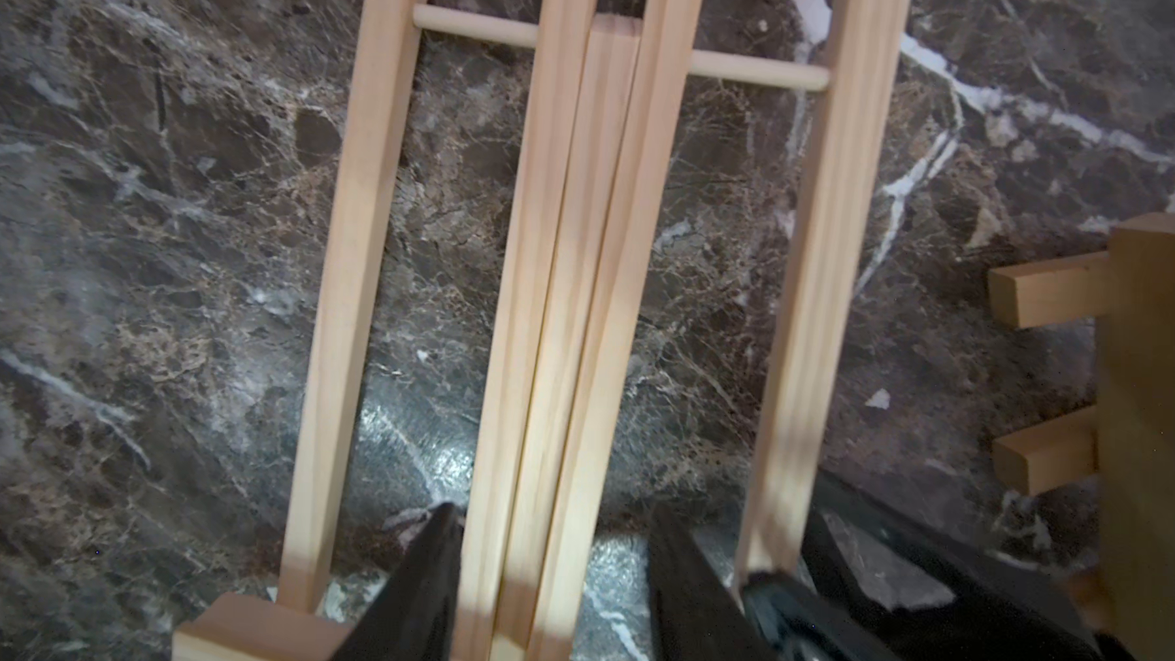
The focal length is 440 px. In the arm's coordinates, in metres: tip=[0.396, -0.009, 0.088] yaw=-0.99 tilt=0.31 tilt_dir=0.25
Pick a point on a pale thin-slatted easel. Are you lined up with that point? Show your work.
Pale thin-slatted easel: at (612, 67)
Where the gripper would land: (538, 416)
Gap right in the picture ~ 0.022 m
Gap up in the picture ~ 0.099 m
Picture right, in the arm's axes = (cos(yaw), sin(yaw)) = (cos(-0.99), sin(-0.99)) = (0.549, -0.836)
Picture up, in the arm's axes = (-sin(yaw), cos(yaw)) = (0.836, 0.549)
Move = gap right * picture right + gap up * picture up = 0.022 * (0.549, -0.836) + 0.099 * (0.836, 0.549) = (0.095, 0.036) m
Target = tip + move = (0.396, -0.009) + (0.095, 0.036) = (0.491, 0.027) m
Distance to move = sqrt(0.095**2 + 0.036**2) = 0.102 m
Lined up (within 0.02 m)? 0.102 >= 0.02, so no
